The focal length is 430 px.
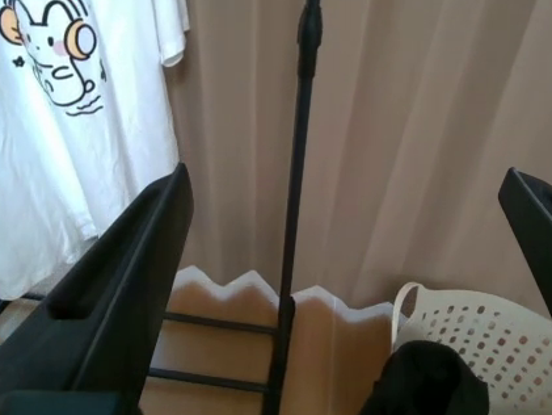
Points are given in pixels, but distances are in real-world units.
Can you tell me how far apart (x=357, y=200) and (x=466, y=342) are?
40.7cm

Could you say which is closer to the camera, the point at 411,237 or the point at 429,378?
the point at 429,378

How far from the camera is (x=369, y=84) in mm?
851

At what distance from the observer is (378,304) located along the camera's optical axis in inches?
47.23

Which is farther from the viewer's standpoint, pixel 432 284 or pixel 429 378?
pixel 432 284

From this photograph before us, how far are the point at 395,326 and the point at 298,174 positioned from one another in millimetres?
313

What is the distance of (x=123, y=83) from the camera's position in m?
0.747

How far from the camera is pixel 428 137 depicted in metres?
0.874

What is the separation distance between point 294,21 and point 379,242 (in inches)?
21.69

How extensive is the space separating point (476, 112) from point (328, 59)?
315mm

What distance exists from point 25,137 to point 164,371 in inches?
23.90

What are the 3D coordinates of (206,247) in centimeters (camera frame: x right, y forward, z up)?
(-17.8, 113.5, -10.5)

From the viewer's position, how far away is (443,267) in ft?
3.422

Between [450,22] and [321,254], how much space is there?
65.9cm

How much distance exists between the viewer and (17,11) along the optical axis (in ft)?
2.038

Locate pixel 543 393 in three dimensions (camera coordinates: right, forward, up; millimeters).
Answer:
(572, 853, -398)

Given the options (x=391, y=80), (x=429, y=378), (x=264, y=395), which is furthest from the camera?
(x=264, y=395)

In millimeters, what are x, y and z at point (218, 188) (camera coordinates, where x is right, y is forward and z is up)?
(-132, 1017, 45)

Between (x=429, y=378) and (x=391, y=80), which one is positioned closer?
(x=429, y=378)

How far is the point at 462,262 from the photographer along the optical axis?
103.3cm

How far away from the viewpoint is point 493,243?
3.265ft

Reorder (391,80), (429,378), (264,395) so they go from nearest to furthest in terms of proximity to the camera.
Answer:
(429,378), (391,80), (264,395)

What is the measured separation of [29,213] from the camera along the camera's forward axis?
2.563 feet
